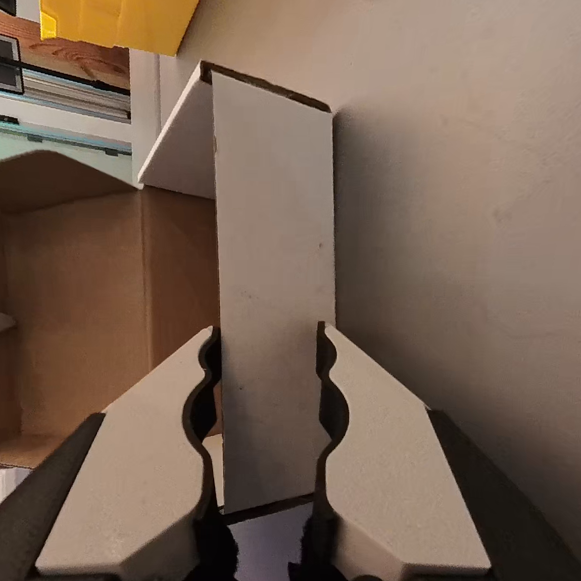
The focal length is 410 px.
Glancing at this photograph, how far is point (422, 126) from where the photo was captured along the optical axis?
0.14 meters

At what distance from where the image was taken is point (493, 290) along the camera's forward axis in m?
0.11

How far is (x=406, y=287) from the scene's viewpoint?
0.443 ft

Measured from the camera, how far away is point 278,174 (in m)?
0.15

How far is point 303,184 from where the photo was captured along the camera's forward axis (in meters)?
0.16

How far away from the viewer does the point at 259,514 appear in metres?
0.13

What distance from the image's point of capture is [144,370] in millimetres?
224

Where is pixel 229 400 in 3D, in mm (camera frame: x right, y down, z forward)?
(-21, 38, 129)

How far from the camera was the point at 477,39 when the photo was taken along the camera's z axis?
0.12 metres

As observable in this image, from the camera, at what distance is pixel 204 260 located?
0.24m
